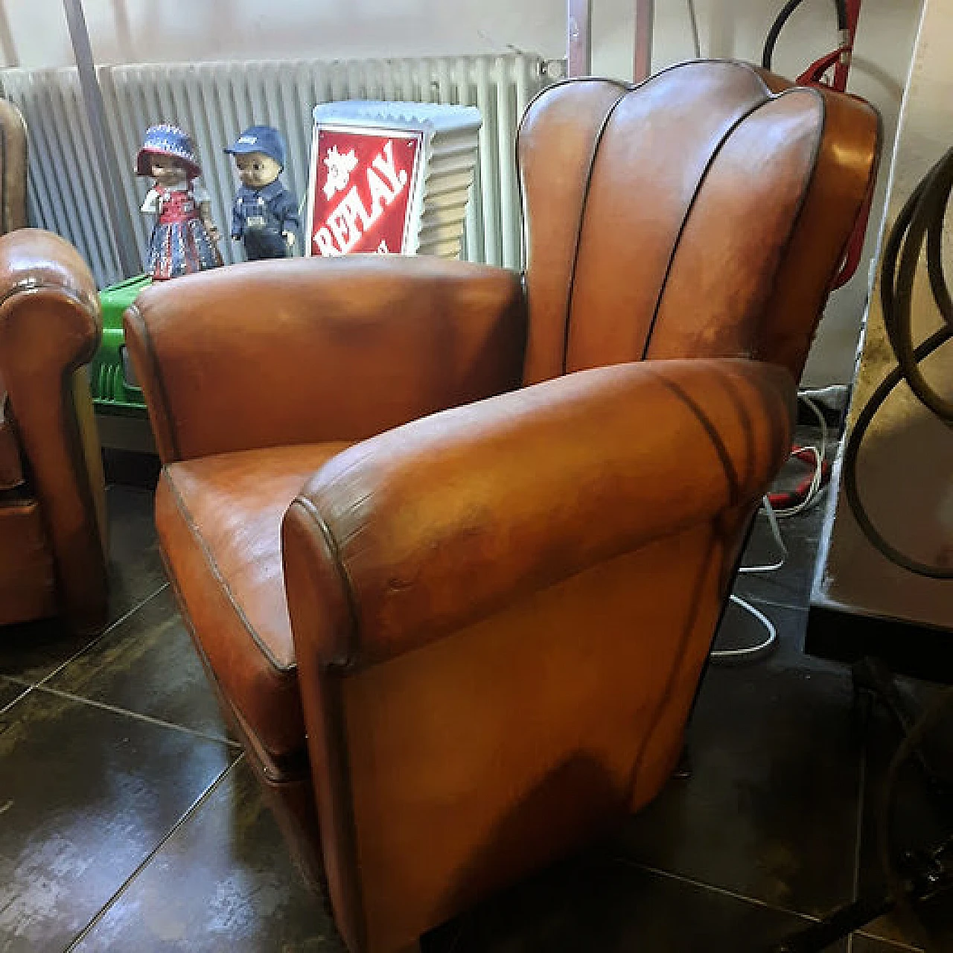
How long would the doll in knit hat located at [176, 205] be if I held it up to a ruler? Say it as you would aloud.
Thirty-two centimetres.
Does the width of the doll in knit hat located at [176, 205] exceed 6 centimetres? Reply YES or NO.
YES.
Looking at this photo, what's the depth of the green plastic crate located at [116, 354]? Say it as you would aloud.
Two hundred eighty-five centimetres.
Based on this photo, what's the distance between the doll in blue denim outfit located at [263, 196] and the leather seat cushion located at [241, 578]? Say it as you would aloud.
One hundred nineteen centimetres.
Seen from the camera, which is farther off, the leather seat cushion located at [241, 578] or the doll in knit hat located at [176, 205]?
The doll in knit hat.
